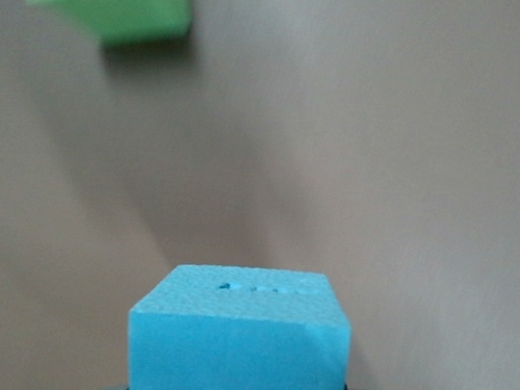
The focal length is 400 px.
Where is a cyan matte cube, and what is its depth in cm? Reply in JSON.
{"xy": [238, 351], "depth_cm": 10.5}
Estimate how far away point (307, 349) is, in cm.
10.5
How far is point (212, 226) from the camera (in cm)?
25.4
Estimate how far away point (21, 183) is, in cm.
26.9
